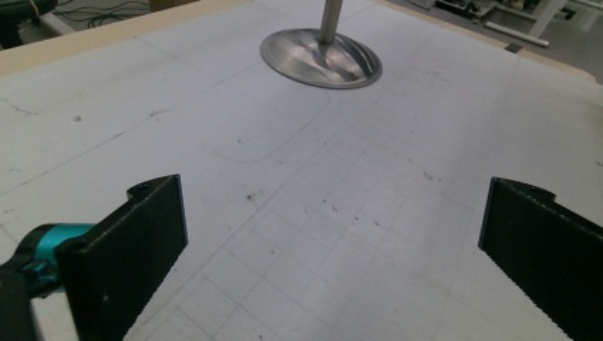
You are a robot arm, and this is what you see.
[request] What distance is there between the spot at pixel (384,294) and the spot at pixel (571,27) in millimeters? Roughly is fine.
[reply] Roughly 3798 millimeters in a straight line.
[request] The spot at pixel (384,294) or the spot at pixel (384,232): which one is farther away from the camera?
[reply] Farther: the spot at pixel (384,232)
[request] From the camera, how far is the spot at pixel (531,304) in millimeters? Roughly is fine.
[reply] It's 188 millimeters away.
[request] Has the spot at pixel (84,212) got more than 80 millimeters of space between it and the camera? (Y/N)
[reply] Y
[request] If you measured from the camera, would the spot at pixel (571,27) or the spot at pixel (497,111) be closer?
[reply] The spot at pixel (497,111), it seems.
[request] What's the distance from my viewpoint to the spot at pixel (514,164) in millimeters? Roughly is fine.
[reply] Roughly 292 millimeters.
